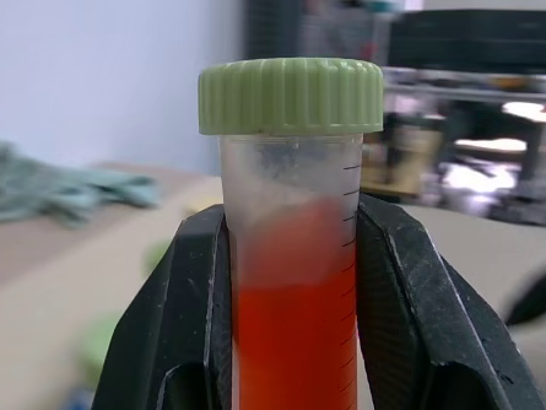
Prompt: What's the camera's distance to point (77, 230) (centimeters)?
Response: 55.9 centimeters

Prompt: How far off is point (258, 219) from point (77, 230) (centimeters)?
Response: 52.7 centimeters

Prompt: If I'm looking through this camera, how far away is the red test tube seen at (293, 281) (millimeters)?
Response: 86 millimeters

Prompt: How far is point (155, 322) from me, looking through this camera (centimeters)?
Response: 6.5 centimeters

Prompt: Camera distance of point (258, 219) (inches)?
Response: 3.3 inches

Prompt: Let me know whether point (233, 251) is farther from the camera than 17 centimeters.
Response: no

